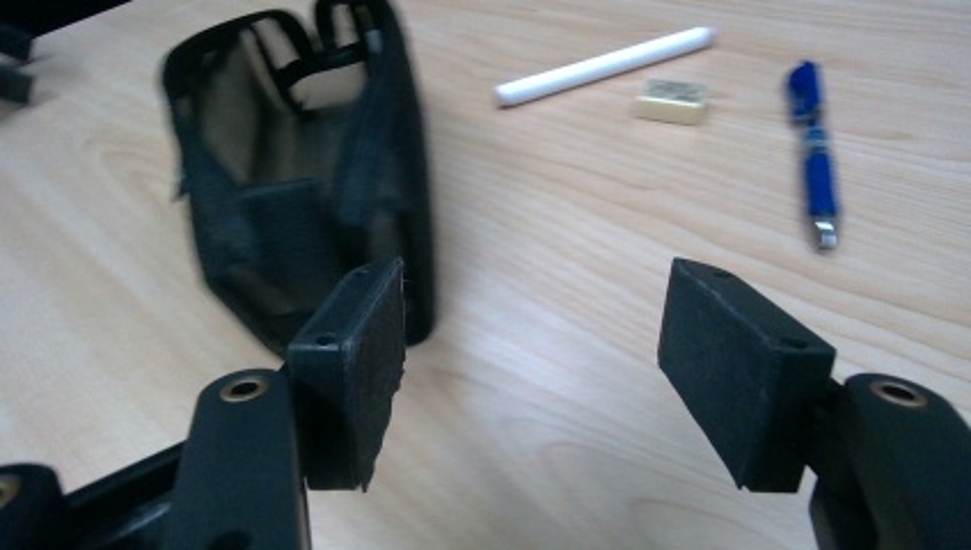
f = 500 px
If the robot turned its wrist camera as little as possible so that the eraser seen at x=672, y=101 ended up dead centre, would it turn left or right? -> right
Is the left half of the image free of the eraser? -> yes
